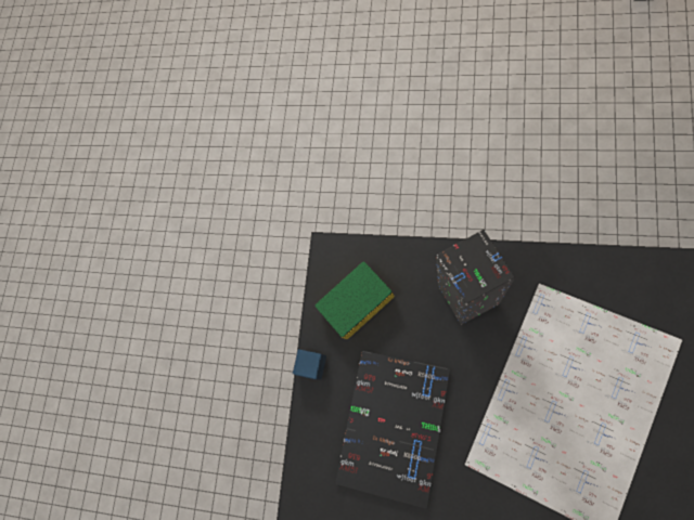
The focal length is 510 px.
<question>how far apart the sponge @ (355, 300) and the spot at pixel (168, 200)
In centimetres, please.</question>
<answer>About 131.0 centimetres, straight-line.</answer>
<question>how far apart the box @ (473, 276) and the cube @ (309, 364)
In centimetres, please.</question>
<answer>About 31.0 centimetres, straight-line.</answer>
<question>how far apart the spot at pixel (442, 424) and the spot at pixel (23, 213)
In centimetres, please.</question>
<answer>About 191.9 centimetres, straight-line.</answer>
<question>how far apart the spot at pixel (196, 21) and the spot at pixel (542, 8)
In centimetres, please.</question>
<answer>About 133.1 centimetres, straight-line.</answer>
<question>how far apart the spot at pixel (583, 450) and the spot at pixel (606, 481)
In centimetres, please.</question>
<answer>About 4.8 centimetres, straight-line.</answer>
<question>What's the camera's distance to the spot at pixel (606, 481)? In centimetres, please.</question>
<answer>The camera is 71.6 centimetres from the spot at pixel (606, 481).</answer>
